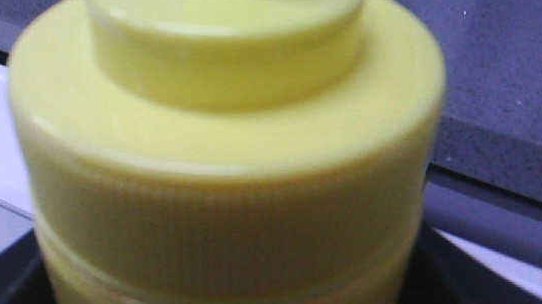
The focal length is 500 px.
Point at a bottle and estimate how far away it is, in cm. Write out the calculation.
Location: (226, 107)
Endpoints: (11, 99), (442, 99)
Size in pixels = 442 − 11 = 431 px
Physical size ≈ 5.4 cm
Depth = focal length × physical size / size in pixels = 500 × 5.4 / 431 = 6.3 cm
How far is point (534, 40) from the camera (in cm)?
45.4
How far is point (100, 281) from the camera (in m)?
0.064
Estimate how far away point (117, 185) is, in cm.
5.3
